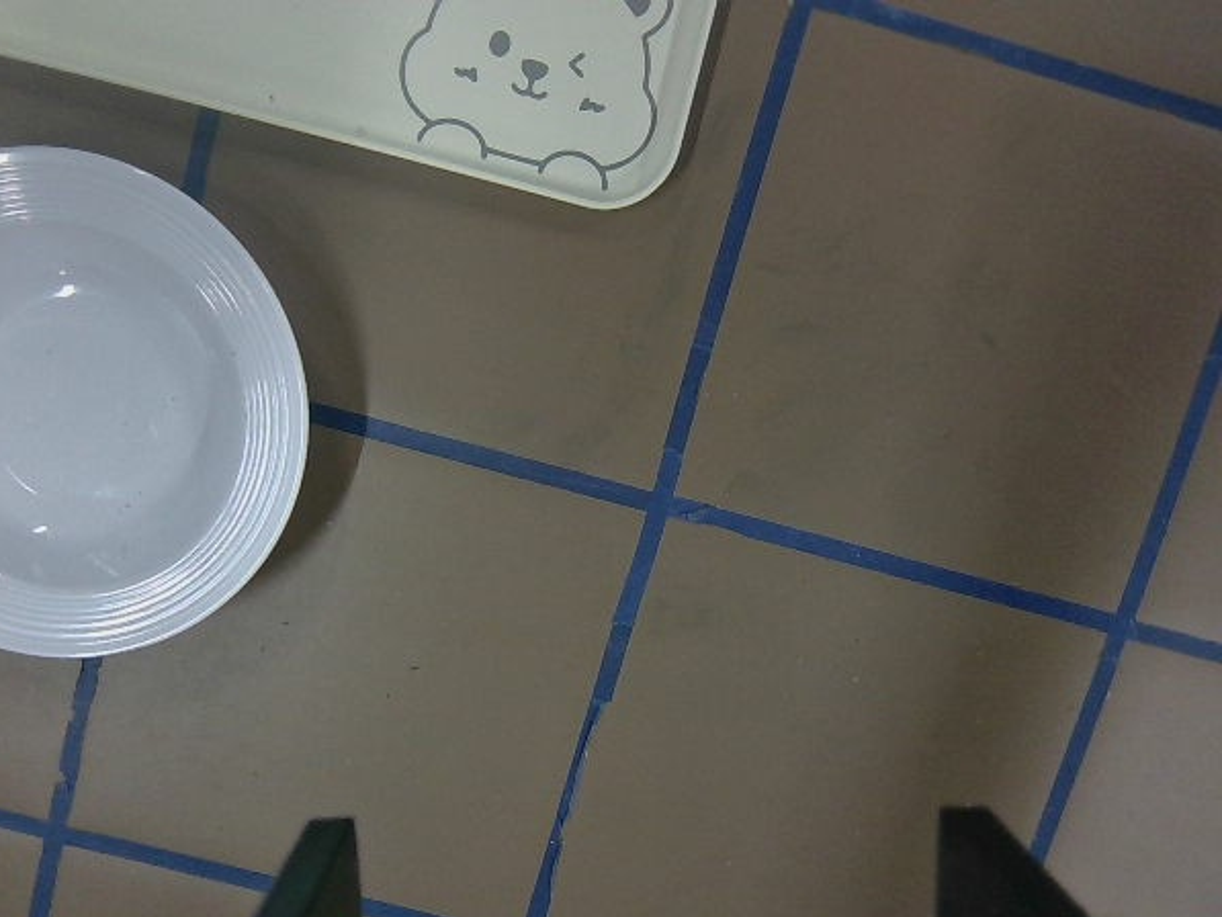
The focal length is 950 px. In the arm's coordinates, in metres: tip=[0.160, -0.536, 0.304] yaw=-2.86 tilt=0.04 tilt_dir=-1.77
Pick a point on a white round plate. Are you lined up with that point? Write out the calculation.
White round plate: pixel (86, 398)
Spot straight below the gripper: (588, 573)
Error right in the image ~ -0.231 m
Error up in the image ~ 0.090 m
Image right, in the arm's axes = (cos(yaw), sin(yaw)) = (cos(-2.86), sin(-2.86)) = (-0.961, -0.278)
Image up, in the arm's axes = (-sin(yaw), cos(yaw)) = (0.278, -0.961)
Move = error right * image right + error up * image up = -0.231 * (-0.961, -0.278) + 0.090 * (0.278, -0.961) = (0.247, -0.022) m
New position = tip + move = (0.160, -0.536) + (0.247, -0.022) = (0.407, -0.558) m
Distance to move = sqrt(0.247**2 + (-0.022)**2) = 0.248 m
Lined up (within 0.02 m)? 0.248 >= 0.02, so no
